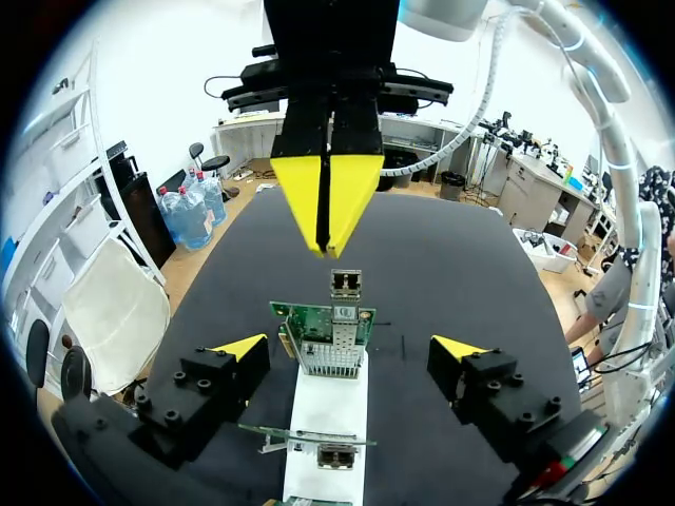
> What distance separates the spot at (355, 206) from the camera, in metres? Format: JSON
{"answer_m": 0.086}
> The spot at (434, 438) is how far from the camera, in metres? Format: JSON
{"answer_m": 0.174}
> Need depth of the spot at (314, 362) from the camera. (Unit: metres) Format: JSON
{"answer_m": 0.188}
> Please give distance of the spot at (355, 206) from the spot at (396, 123). (Unit: metres) Format: JSON
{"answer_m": 2.715}
